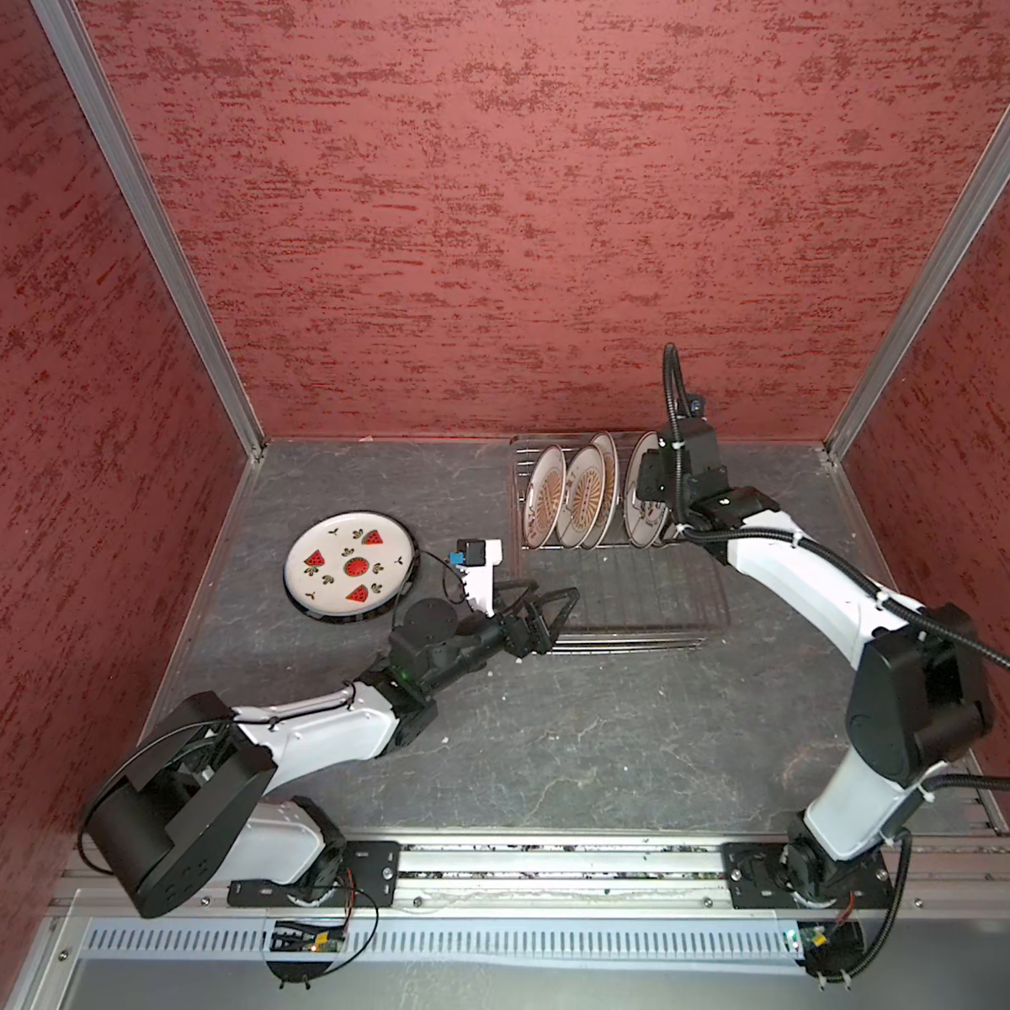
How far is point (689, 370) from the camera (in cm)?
113.7
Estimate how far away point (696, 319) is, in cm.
106.1
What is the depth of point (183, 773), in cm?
49.2
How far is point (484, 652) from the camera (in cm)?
71.3
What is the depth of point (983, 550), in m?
0.890
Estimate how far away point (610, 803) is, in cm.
81.4
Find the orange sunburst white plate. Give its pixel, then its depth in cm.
(543, 502), 109.3 cm
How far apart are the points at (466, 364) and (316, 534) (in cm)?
40.9
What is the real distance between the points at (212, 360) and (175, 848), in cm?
89.4
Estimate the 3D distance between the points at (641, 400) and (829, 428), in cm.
41.5
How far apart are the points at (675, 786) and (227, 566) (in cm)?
80.3
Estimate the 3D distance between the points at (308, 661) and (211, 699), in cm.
48.2
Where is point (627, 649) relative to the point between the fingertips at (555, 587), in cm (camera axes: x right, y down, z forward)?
12.1, 11.8, 15.2
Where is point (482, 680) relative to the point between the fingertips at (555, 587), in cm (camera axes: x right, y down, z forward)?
-10.2, 16.0, 13.2
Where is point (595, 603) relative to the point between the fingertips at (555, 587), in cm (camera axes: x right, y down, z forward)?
8.0, 5.9, 22.1
